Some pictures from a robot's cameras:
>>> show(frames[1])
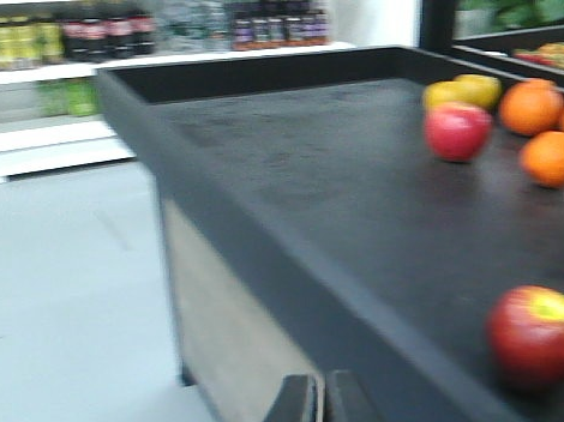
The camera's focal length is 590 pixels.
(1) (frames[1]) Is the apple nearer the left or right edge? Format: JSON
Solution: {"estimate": "right"}
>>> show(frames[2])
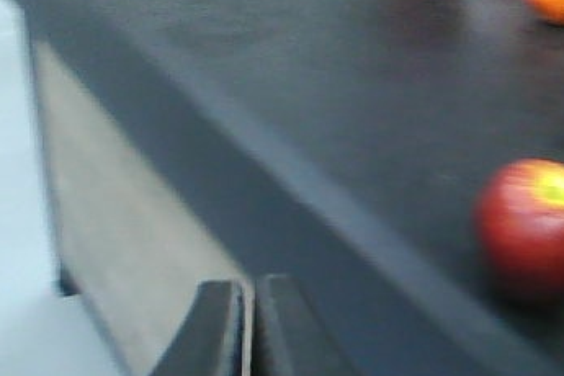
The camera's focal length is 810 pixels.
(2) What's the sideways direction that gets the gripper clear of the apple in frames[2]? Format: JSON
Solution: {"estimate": "left"}
